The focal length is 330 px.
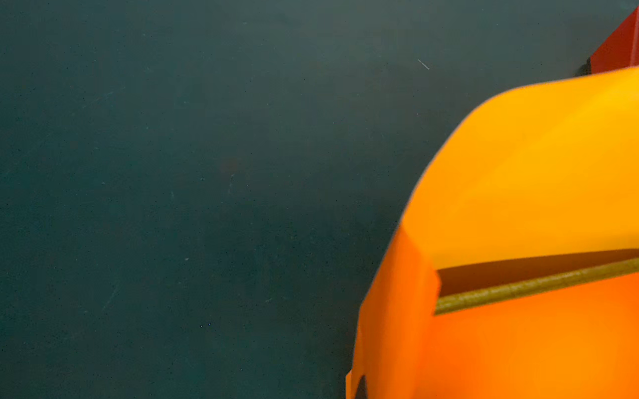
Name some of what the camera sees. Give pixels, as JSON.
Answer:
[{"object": "gift box", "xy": [560, 280]}]

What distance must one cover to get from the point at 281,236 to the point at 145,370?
0.109 m

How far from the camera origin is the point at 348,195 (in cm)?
25.4

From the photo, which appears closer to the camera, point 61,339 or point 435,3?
point 61,339

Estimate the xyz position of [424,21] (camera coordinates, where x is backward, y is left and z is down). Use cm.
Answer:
(-31.4, -10.2, -16.0)

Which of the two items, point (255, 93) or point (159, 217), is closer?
point (159, 217)

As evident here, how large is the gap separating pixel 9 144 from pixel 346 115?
0.801 ft

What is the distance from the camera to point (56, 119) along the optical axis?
288mm

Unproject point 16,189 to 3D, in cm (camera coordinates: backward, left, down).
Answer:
(-26.8, 20.5, -0.6)

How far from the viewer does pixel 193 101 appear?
0.289m

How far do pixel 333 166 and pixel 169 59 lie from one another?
16.4cm

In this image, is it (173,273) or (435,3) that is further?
(435,3)

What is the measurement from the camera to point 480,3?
1.053ft

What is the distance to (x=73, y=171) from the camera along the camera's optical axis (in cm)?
27.2

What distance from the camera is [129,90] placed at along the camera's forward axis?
0.969 ft

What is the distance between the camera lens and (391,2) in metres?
0.323

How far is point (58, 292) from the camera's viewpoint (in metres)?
0.241

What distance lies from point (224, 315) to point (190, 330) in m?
0.021
